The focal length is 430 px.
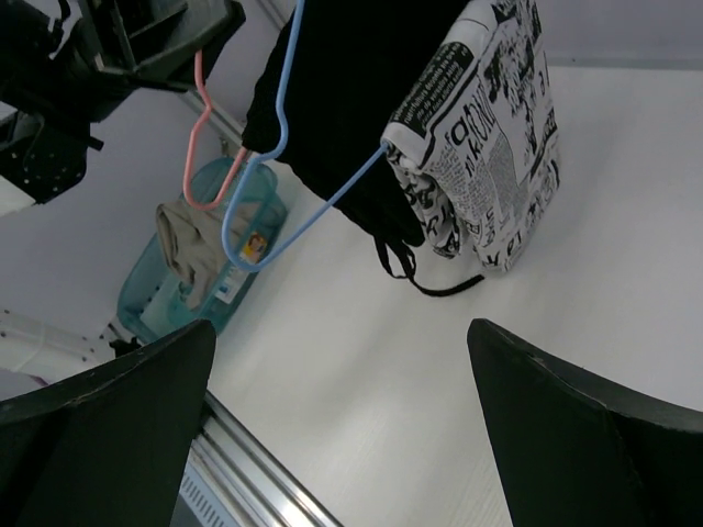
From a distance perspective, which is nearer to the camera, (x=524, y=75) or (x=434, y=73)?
(x=434, y=73)

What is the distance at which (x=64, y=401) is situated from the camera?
0.254ft

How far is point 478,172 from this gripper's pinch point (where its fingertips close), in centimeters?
27.4

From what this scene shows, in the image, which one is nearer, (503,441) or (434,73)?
(503,441)

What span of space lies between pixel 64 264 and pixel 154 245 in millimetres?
182

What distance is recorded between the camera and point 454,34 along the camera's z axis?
351mm

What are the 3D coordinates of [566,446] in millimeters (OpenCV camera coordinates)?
(43, 36, 85)

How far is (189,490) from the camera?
624 mm

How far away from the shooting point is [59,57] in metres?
0.339

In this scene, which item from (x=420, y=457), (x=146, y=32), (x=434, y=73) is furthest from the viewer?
(x=420, y=457)

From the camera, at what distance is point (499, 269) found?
1.709ft

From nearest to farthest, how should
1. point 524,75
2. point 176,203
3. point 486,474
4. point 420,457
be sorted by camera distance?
point 524,75, point 486,474, point 420,457, point 176,203

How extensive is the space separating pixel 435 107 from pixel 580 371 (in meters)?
0.269

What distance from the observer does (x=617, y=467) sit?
69 mm

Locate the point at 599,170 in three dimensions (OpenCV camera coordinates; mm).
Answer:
(316, -123, 544)

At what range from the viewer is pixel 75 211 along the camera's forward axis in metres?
0.809

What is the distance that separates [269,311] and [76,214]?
0.438 meters

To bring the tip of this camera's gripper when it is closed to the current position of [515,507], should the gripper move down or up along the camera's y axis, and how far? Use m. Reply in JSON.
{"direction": "down", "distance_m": 0.042}

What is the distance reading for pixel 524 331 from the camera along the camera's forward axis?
50.0 centimetres

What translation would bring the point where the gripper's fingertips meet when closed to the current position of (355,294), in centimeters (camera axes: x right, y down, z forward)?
(1.0, 2.1, 49.3)

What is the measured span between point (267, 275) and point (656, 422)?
2.342ft

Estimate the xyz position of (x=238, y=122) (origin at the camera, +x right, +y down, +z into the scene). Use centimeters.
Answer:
(-25.5, -32.8, 97.2)

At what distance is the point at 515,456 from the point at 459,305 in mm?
454

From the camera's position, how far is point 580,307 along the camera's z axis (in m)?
0.481

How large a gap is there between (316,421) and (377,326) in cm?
15.1

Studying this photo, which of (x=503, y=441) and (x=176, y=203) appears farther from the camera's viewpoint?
(x=176, y=203)

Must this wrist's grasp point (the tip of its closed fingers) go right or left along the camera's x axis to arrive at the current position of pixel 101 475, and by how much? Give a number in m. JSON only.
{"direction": "left", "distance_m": 0.043}
